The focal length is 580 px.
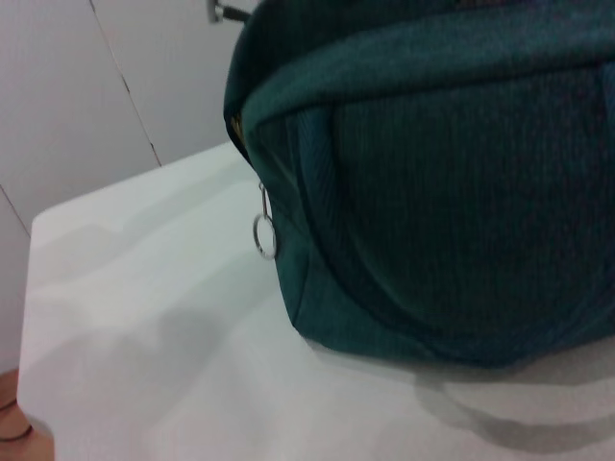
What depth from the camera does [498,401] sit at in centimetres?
30.1

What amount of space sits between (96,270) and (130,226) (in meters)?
0.083

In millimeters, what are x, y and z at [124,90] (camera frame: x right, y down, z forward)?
(-394, -294, 1217)

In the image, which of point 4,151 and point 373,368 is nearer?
point 373,368

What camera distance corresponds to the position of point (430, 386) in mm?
321

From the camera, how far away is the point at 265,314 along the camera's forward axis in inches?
16.27

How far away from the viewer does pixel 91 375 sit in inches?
15.59

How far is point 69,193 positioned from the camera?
130.0 centimetres

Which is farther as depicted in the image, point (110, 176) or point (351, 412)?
point (110, 176)

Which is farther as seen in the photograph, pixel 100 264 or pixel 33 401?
pixel 100 264

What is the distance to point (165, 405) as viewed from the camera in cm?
35.3

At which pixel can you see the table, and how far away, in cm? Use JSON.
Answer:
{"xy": [126, 317], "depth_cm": 45.1}

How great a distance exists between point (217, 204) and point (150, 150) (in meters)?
0.751

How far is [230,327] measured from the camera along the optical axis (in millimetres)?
409

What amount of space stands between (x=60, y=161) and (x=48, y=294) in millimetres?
832

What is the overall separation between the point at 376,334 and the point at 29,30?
1.079 m

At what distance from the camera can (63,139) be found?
4.054 feet

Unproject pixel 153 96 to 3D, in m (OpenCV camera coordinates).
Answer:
(-0.341, -0.288, 1.241)
